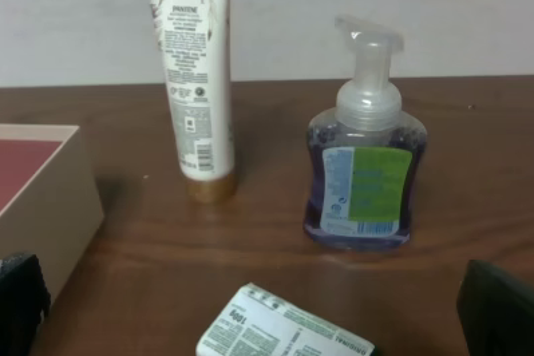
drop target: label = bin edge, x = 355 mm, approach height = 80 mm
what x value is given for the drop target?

The drop target's x is 355 mm.

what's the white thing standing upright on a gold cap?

It's a Pantene conditioner tube.

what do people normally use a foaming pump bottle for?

It's normally used to dispense foaming soap for washing hands.

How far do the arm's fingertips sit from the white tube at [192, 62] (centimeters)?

25.6 cm

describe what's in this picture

A wrist or gripper camera view of a brown wooden surface with a white tube, a pump bottle of purple liquid, a small white printed pack and part of a pale box with a red inside.

